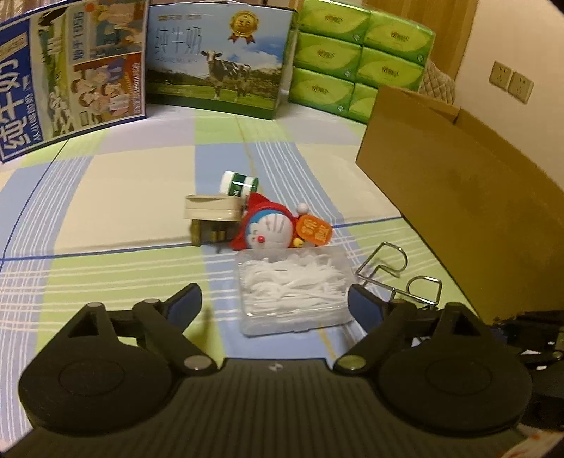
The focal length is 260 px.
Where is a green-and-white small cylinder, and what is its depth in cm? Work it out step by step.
Location: (233, 183)
Endpoints: (220, 181), (256, 190)
Apparent size = √((256 − 220)² + (190 − 181)²) = 37 px
True size ≈ 3.5 cm
Depth = focal length × true size ÷ apparent size = 260 × 3.5 ÷ 37 = 24.6 cm
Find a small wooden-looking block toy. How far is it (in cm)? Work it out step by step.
Location: (216, 215)
Endpoints: (213, 195), (214, 242)
Apparent size = √((214 − 213)² + (242 − 195)²) = 47 px
True size ≈ 3.9 cm
Depth = focal length × true size ÷ apparent size = 260 × 3.9 ÷ 47 = 21.6 cm
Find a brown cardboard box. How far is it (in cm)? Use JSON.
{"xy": [486, 210], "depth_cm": 18.6}
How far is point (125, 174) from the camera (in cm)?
27.3
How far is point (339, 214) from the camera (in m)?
0.282
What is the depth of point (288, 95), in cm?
53.0
